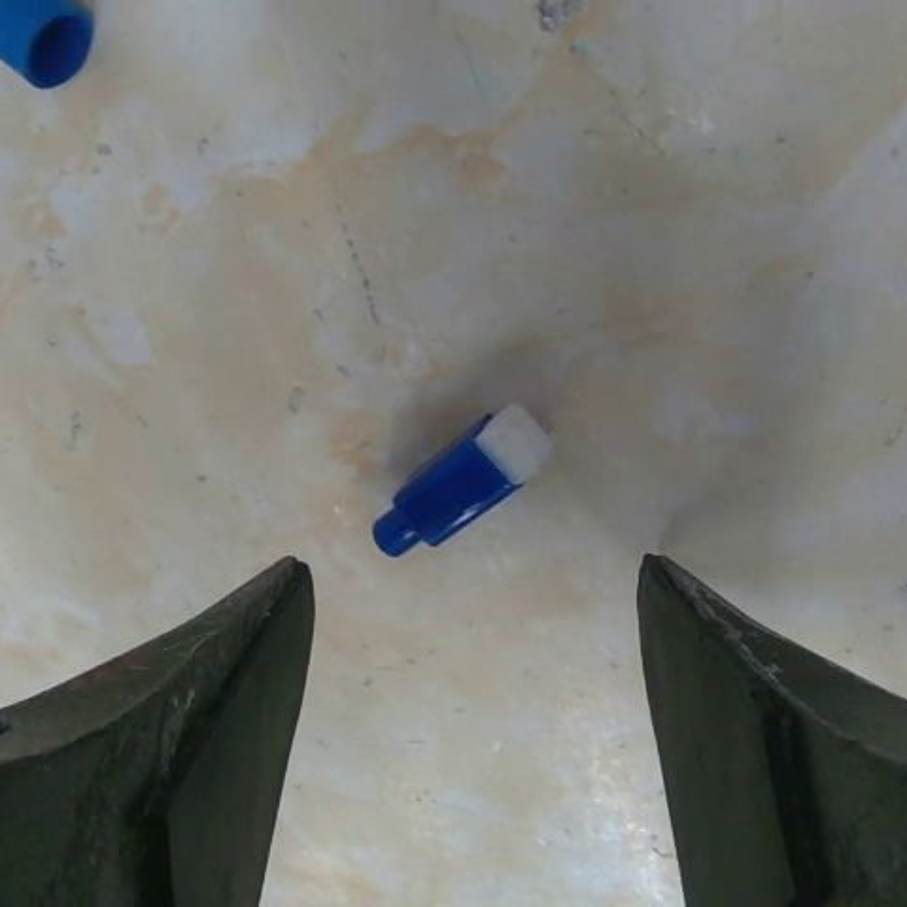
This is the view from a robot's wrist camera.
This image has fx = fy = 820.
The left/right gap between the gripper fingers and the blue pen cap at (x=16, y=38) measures 75 millimetres left.
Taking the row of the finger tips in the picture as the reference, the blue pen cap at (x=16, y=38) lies above it.
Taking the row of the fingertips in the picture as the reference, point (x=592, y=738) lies below it.
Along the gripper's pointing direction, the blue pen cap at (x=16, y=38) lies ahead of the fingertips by 57 millimetres.
